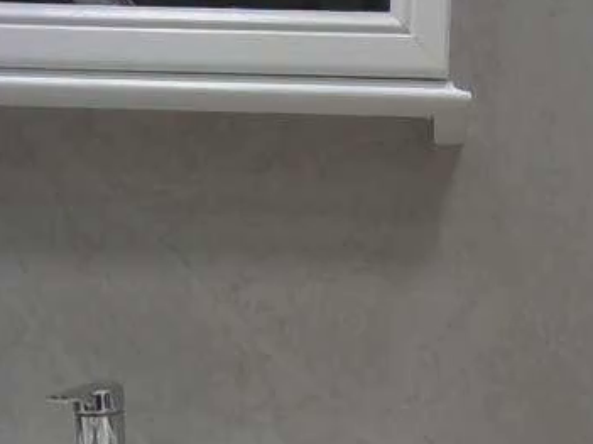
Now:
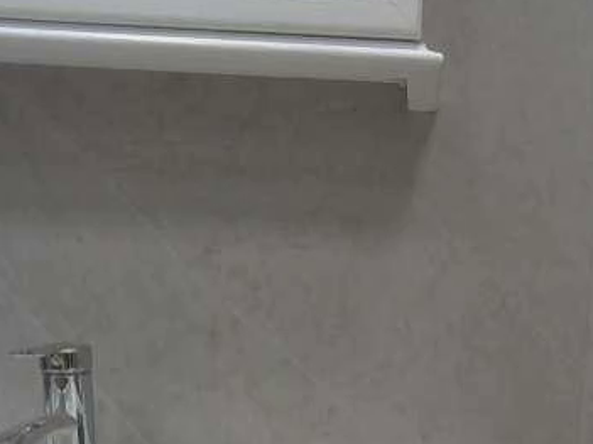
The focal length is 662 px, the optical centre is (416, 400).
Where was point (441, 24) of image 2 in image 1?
[468, 61]
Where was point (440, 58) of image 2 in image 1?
[468, 96]
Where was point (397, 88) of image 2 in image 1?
[424, 123]
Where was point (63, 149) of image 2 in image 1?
[93, 190]
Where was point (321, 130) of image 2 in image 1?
[347, 166]
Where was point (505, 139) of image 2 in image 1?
[532, 170]
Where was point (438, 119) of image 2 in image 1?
[464, 152]
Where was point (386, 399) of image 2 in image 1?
[414, 432]
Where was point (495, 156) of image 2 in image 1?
[522, 187]
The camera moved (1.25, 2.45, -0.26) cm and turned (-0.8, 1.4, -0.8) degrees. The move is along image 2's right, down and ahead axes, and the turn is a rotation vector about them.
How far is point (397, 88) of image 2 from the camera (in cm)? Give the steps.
In image 1: (424, 123)
Lens distortion: small
Without the rotation = (424, 123) rotated by (0.8, -1.4, 0.8) degrees = (412, 112)
Parallax in y = 112 - 88 = 24 px
Pixels from centre = 112 - 400 = -288 px
Depth = (focal length · move down - pixels from centre · move ahead) / parallax = (662 · 2.45 - (-288) · (-0.26)) / 24 = (1621.9 - 74.88) / 24 = 1547.02 / 24 = 64.5 cm
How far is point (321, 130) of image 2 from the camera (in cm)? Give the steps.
In image 1: (347, 166)
Lens distortion: small
Without the rotation = (347, 166) rotated by (0.8, -1.4, 0.8) degrees = (334, 154)
Parallax in y = 154 - 130 = 24 px
Pixels from centre = 154 - 400 = -246 px
Depth = (focal length · move down - pixels from centre · move ahead) / parallax = (662 · 2.45 - (-246) · (-0.26)) / 24 = (1621.9 - 63.96) / 24 = 1557.94 / 24 = 64.9 cm
